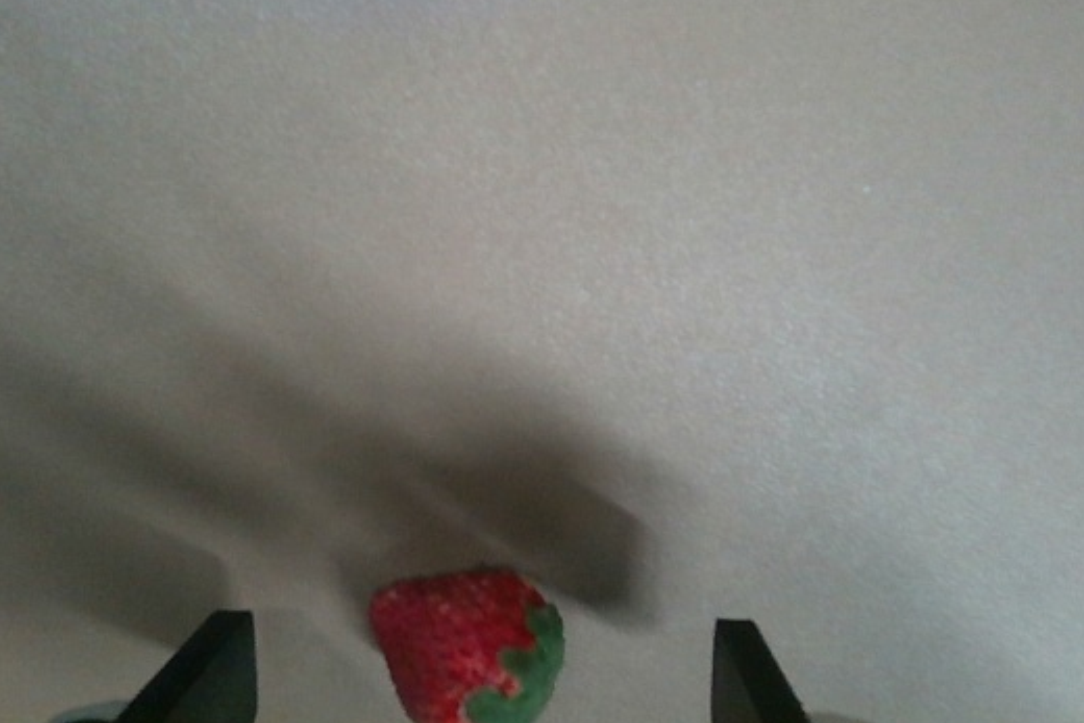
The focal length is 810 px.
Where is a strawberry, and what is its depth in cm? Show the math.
Pixel: (472, 638)
Opposite edges: (392, 677), (564, 652)
Span in pixels = √((564 - 392)² + (677 - 652)²) = 174 px
Physical span ≈ 2.9 cm
Distance = focal length · physical span / span in pixels = 810 · 2.9 / 174 = 13.5 cm
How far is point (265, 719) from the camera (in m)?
0.155
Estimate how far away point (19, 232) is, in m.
0.129
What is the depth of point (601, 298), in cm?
14.4
